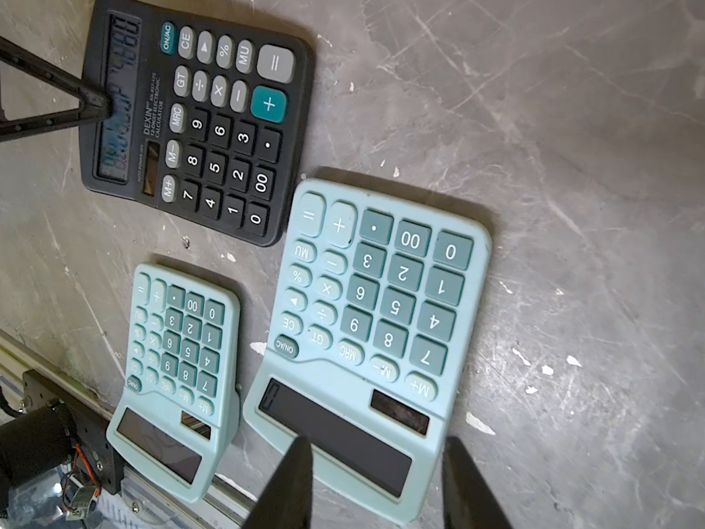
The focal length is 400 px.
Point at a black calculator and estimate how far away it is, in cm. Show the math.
Position in the image: (195, 147)
Edge pixels: (168, 212), (212, 18)
Span in the image = √((212 - 168)² + (212 - 18)²) = 199 px
Real span ≈ 12.7 cm
Distance from the camera = focal length × real span / span in the image = 400 × 12.7 / 199 = 25.5 cm
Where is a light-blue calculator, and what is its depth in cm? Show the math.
Position in the image: (383, 269)
Edge pixels: (329, 485), (399, 199)
Span in the image = √((399 - 329)² + (485 - 199)²) = 294 px
Real span ≈ 14.9 cm
Distance from the camera = focal length × real span / span in the image = 400 × 14.9 / 294 = 20.3 cm
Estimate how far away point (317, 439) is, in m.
0.22
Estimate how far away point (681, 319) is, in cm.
16.7
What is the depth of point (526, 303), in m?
0.20
